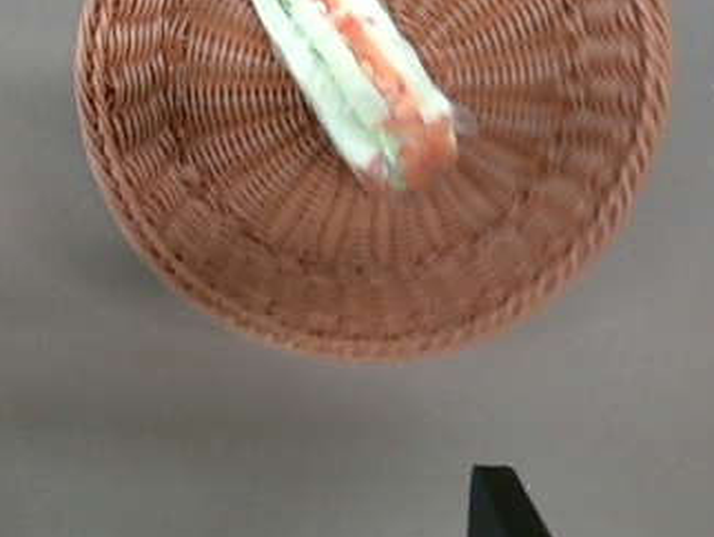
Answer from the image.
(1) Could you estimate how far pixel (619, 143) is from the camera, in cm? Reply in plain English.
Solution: Looks like 44.5 cm.
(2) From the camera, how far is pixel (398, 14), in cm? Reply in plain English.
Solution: About 44.5 cm from the camera.
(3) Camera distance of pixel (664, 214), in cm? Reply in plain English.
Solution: Approximately 51.3 cm.
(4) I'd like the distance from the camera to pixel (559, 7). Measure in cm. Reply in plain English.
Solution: About 45.1 cm.
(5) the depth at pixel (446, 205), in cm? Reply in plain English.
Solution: 48.9 cm or so.
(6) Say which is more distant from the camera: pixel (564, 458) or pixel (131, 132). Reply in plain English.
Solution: I'd go with pixel (564, 458).
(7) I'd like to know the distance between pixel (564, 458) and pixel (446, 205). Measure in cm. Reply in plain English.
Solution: ~19.4 cm
